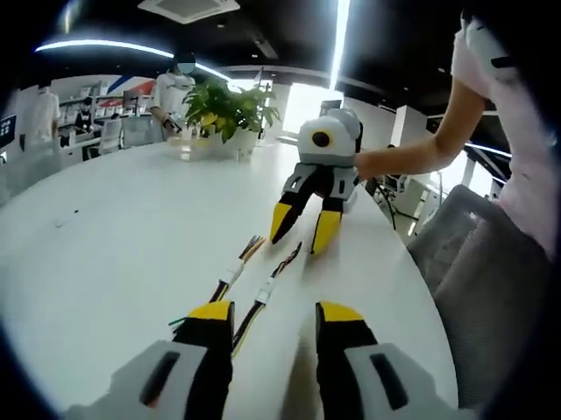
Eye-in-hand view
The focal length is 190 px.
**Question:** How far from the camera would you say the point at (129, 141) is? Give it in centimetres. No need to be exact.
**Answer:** ~167 centimetres

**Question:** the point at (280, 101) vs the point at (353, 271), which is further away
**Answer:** the point at (280, 101)

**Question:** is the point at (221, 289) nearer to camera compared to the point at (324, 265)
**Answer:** yes

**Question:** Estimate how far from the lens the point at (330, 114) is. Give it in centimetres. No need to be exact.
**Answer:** ~22 centimetres

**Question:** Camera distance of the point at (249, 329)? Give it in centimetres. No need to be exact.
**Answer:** ~13 centimetres

